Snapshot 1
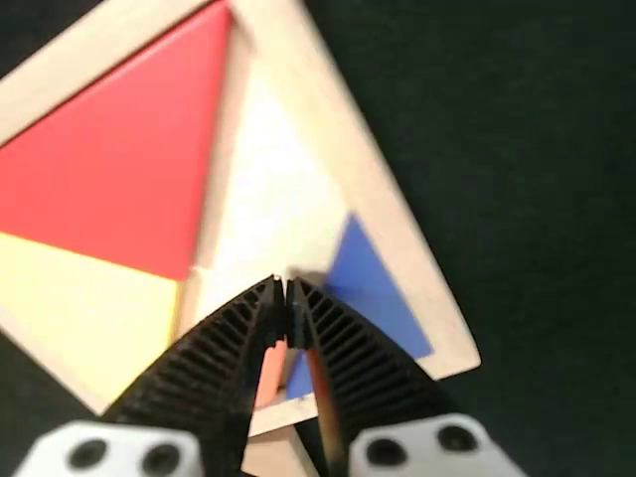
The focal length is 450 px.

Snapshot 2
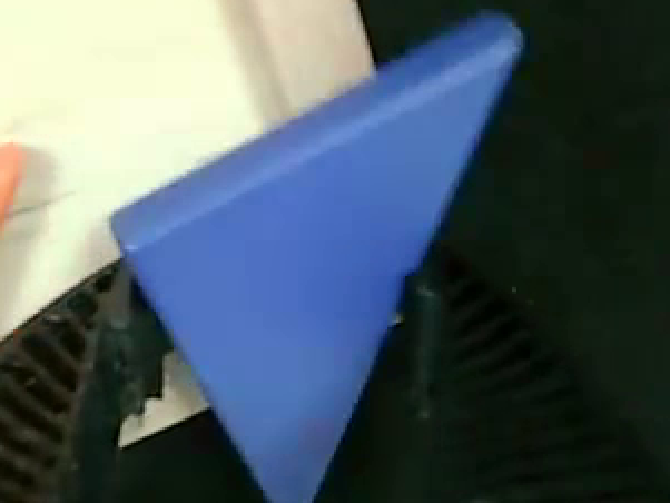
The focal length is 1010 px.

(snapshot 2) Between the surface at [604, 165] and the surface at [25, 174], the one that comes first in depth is the surface at [25, 174].
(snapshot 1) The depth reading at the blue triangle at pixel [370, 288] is 12.7 cm.
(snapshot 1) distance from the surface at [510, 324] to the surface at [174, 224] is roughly 10.0 cm
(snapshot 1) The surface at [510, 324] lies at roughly 13.4 cm from the camera.
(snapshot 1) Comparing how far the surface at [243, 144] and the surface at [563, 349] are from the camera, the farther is the surface at [563, 349].
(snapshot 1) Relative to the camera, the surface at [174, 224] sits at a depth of 11.8 cm.
